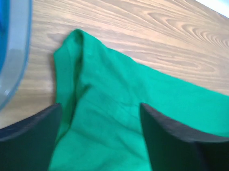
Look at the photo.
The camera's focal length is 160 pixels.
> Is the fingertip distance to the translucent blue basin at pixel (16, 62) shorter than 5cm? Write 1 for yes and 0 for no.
0
